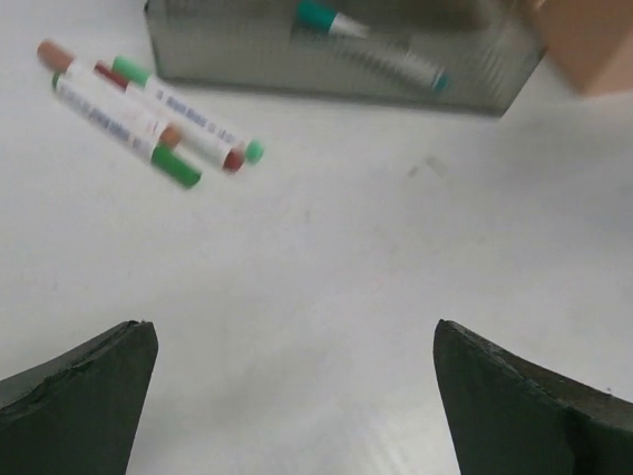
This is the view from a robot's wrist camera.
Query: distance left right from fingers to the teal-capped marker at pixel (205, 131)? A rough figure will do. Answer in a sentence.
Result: The horizontal offset in the image from the tool tip to the teal-capped marker at pixel (205, 131) is 6cm left.
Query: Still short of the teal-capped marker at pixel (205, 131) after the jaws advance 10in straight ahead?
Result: no
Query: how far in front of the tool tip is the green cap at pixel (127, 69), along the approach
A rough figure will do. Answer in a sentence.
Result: In the pointing direction, the distance still to close between the jaws and the green cap at pixel (127, 69) is 22cm.
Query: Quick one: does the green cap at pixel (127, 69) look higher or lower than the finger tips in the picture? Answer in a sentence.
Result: The green cap at pixel (127, 69) is higher in the picture.
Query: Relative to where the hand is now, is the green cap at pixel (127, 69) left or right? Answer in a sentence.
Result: To grasp the green cap at pixel (127, 69), the jaws have to slide left.
